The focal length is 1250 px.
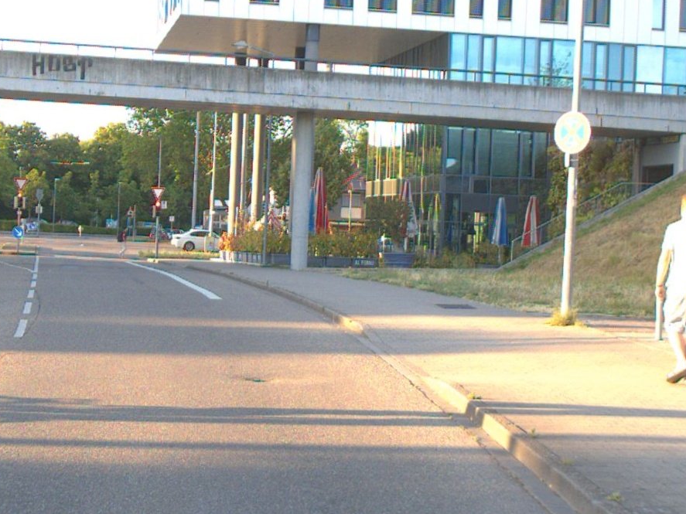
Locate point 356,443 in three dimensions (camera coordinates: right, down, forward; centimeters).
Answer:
(9, 126, 894)

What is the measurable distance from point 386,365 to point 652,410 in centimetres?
443

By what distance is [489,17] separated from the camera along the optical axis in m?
57.8

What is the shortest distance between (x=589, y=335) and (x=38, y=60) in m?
29.0

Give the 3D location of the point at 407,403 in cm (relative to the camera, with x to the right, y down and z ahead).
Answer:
(56, 121, 1101)

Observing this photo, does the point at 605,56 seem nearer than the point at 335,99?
No

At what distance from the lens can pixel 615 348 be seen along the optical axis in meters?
15.9

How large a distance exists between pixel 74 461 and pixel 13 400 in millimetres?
2802

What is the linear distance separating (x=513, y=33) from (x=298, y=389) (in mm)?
48085

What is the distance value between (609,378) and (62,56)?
108 feet

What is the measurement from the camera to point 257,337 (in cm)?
1714

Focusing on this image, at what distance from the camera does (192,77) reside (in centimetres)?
4325

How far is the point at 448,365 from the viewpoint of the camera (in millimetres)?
14224

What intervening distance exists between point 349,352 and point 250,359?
66.4 inches

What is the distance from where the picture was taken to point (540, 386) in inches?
459

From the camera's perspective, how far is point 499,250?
4960 cm

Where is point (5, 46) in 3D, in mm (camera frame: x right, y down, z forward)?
(-11575, -6881, 41780)

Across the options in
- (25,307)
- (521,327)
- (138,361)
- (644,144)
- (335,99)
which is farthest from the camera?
(644,144)

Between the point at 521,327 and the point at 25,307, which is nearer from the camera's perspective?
the point at 521,327

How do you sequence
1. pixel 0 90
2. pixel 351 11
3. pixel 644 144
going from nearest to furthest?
1. pixel 0 90
2. pixel 644 144
3. pixel 351 11

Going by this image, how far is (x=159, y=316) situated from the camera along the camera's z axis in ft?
67.6

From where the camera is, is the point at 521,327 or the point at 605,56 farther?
the point at 605,56

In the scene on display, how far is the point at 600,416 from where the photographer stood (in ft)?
32.3
